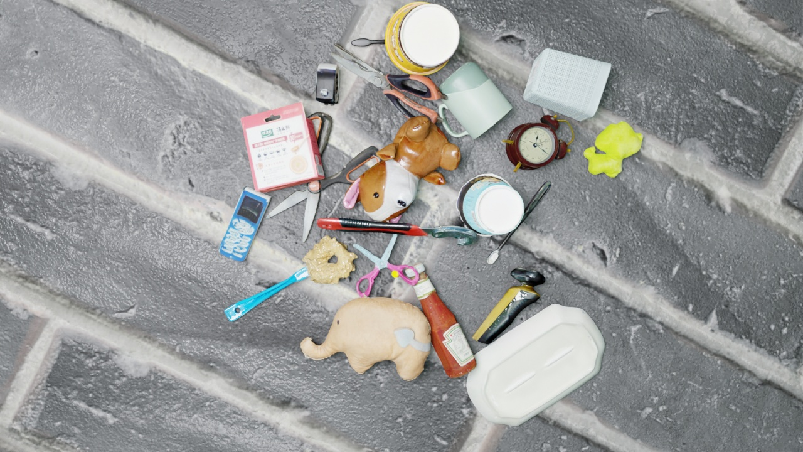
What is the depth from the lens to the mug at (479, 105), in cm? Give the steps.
Opposite edges: (443, 126), (494, 83)
Real span parallel to the image plane ≈ 11.3 cm
Span in pixels = √((494 − 443)² + (126 − 83)²) = 67 px
Focal length ≈ 580 px
Depth = focal length × real span ÷ span in pixels = 580 × 11.3 ÷ 67 = 97.8 cm
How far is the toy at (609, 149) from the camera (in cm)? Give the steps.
Opposite edges: (630, 125), (590, 172)
Real span parallel to the image plane ≈ 10.8 cm
Span in pixels = √((630 − 590)² + (172 − 125)²) = 62 px
Depth = focal length × real span ÷ span in pixels = 580 × 10.8 ÷ 62 = 101.0 cm
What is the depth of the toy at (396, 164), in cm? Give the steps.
Opposite edges: (431, 120), (347, 208)
Real span parallel to the image plane ≈ 20.2 cm
Span in pixels = √((431 − 347)² + (208 − 120)²) = 122 px
Depth = focal length × real span ÷ span in pixels = 580 × 20.2 ÷ 122 = 96.0 cm
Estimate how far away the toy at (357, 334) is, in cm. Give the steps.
Opposite edges: (302, 339), (426, 358)
Real span parallel to the image plane ≈ 21.8 cm
Span in pixels = √((426 − 302)² + (358 − 339)²) = 125 px
Depth = focal length × real span ÷ span in pixels = 580 × 21.8 ÷ 125 = 101.2 cm
